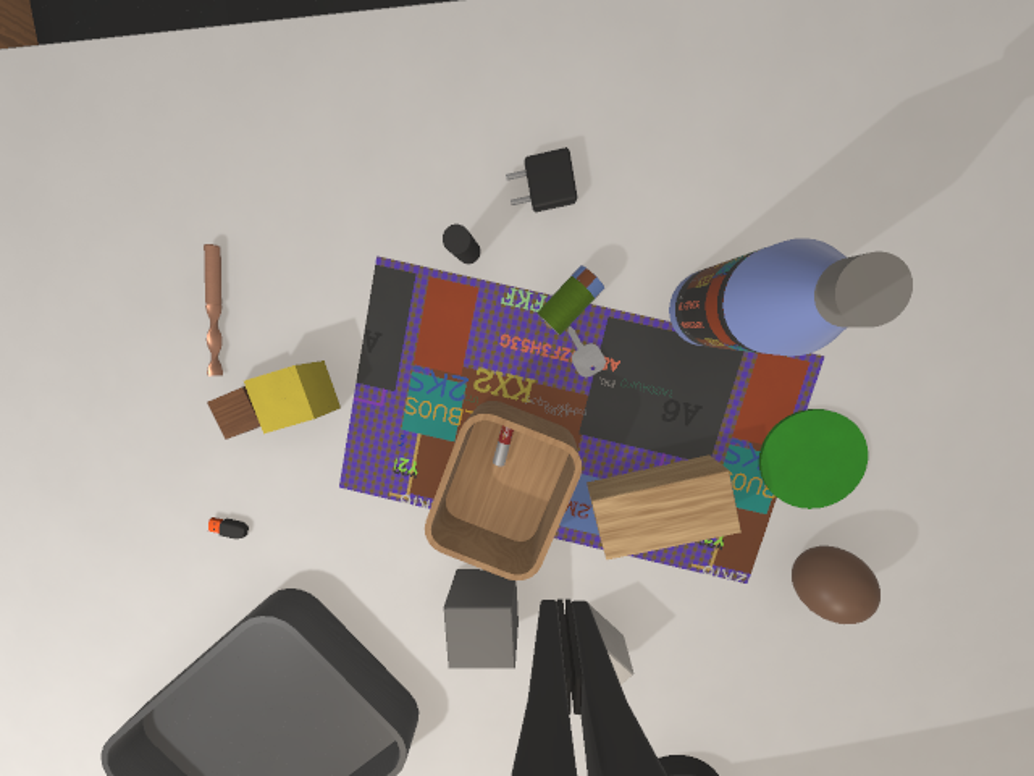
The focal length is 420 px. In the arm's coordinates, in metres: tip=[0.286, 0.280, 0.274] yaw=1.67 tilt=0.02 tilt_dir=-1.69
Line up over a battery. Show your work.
Battery: pixel (503, 447)
Where the gripper would land: (547, 418)
Gap right in the picture ≈ -0.036 m
Gap up in the picture ≈ -0.023 m
Picture right, in the arm's axes = (cos(yaw), sin(yaw)) = (cos(1.67), sin(1.67)) = (-0.099, 0.995)
Picture up, in the arm's axes = (-sin(yaw), cos(yaw)) = (-0.995, -0.099)
Move = gap right × picture right + gap up × picture up = -0.036 × (-0.099, 0.995) + (-0.023) × (-0.995, -0.099) = (0.026, -0.034) m
Goal = tip + move = (0.286, 0.280) + (0.026, -0.034) = (0.312, 0.246) m
Distance to move = √(0.026² + (-0.034)²) = 0.043 m
Lined up before moving (within 0.02 m)? 0.043 ≥ 0.02, so no
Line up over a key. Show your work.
Key: pixel (587, 356)
Where the gripper would land: (547, 418)
Gap right in the picture ≈ 0.031 m
Gap up in the picture ≈ 0.053 m
Picture right, in the arm's axes = (cos(yaw), sin(yaw)) = (cos(1.67), sin(1.67)) = (-0.099, 0.995)
Picture up, in the arm's axes = (-sin(yaw), cos(yaw)) = (-0.995, -0.099)
Move = gap right × picture right + gap up × picture up = 0.031 × (-0.099, 0.995) + 0.053 × (-0.995, -0.099) = (-0.056, 0.026) m
Goal = tip + move = (0.286, 0.280) + (-0.056, 0.026) = (0.230, 0.306) m
Distance to move = √((-0.056)² + 0.026²) = 0.062 m
Lined up before moving (within 0.02 m)? 0.062 ≥ 0.02, so no
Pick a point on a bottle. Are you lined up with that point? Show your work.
Bottle: pixel (789, 298)
Where the gripper would land: (547, 418)
Gap right in the picture ≈ 0.109 m
Gap up in the picture ≈ 0.092 m
Picture right, in the arm's axes = (cos(yaw), sin(yaw)) = (cos(1.67), sin(1.67)) = (-0.099, 0.995)
Picture up, in the arm's axes = (-sin(yaw), cos(yaw)) = (-0.995, -0.099)
Move = gap right × picture right + gap up × picture up = 0.109 × (-0.099, 0.995) + 0.092 × (-0.995, -0.099) = (-0.102, 0.099) m
Goal = tip + move = (0.286, 0.280) + (-0.102, 0.099) = (0.184, 0.379) m
Distance to move = √((-0.102)² + 0.099²) = 0.142 m
Lined up (within 0.02 m)? 0.142 ≥ 0.02, so no
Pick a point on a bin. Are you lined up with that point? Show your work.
Bin: pixel (506, 495)
Where the gripper would land: (547, 418)
Gap right in the picture ≈ -0.034 m
Gap up in the picture ≈ -0.069 m
Picture right, in the arm's axes = (cos(yaw), sin(yaw)) = (cos(1.67), sin(1.67)) = (-0.099, 0.995)
Picture up, in the arm's axes = (-sin(yaw), cos(yaw)) = (-0.995, -0.099)
Move = gap right × picture right + gap up × picture up = -0.034 × (-0.099, 0.995) + (-0.069) × (-0.995, -0.099) = (0.072, -0.027) m
Goal = tip + move = (0.286, 0.280) + (0.072, -0.027) = (0.358, 0.253) m
Distance to move = √(0.072² + (-0.027)²) = 0.077 m
Lined up (within 0.02 m)? 0.077 ≥ 0.02, so no
